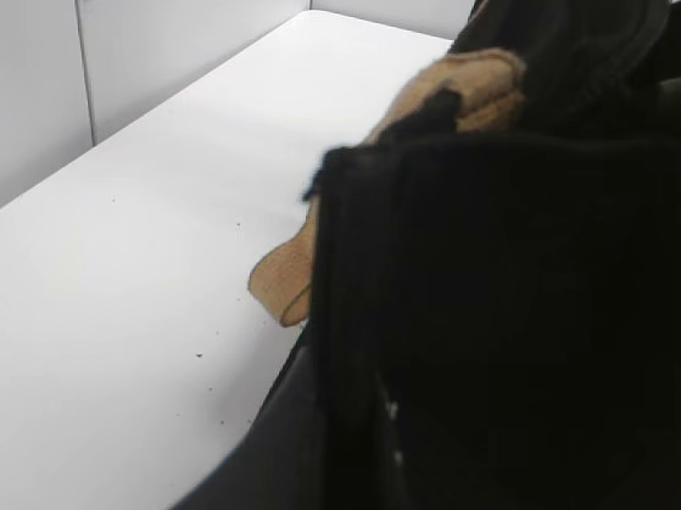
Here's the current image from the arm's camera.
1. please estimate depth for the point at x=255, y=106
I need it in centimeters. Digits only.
71.1
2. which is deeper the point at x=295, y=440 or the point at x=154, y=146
point at x=154, y=146
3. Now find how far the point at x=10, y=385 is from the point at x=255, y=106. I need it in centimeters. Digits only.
44.0
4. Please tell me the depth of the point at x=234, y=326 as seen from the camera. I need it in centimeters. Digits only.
43.4
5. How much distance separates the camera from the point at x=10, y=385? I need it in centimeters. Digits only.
36.8
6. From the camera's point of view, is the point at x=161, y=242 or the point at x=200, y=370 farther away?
point at x=161, y=242
